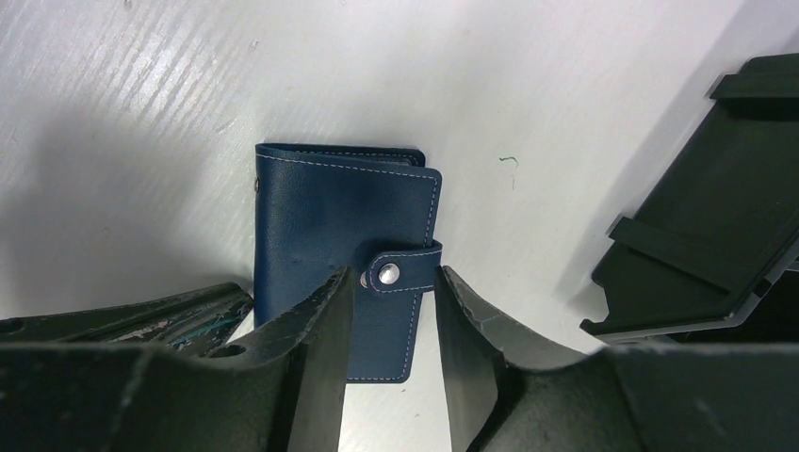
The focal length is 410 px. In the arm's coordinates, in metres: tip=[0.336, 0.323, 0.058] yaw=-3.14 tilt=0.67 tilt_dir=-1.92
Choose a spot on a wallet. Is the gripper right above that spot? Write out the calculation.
Wallet: at (345, 197)
Where the gripper would land: (374, 247)
Offset right in the picture ≈ -0.013 m
Offset up in the picture ≈ 0.023 m
Picture right, in the arm's axes = (cos(yaw), sin(yaw)) = (cos(-3.14), sin(-3.14)) = (-1.000, -0.002)
Picture up, in the arm's axes = (-sin(yaw), cos(yaw)) = (0.002, -1.000)
Move = offset right · picture right + offset up · picture up = -0.013 · (-1.000, -0.002) + 0.023 · (0.002, -1.000) = (0.013, -0.023) m
New position = tip + move = (0.336, 0.323) + (0.013, -0.023) = (0.349, 0.300) m
Distance to move = √(0.013² + (-0.023)²) = 0.026 m
Lined up (within 0.02 m)? 0.026 ≥ 0.02, so no
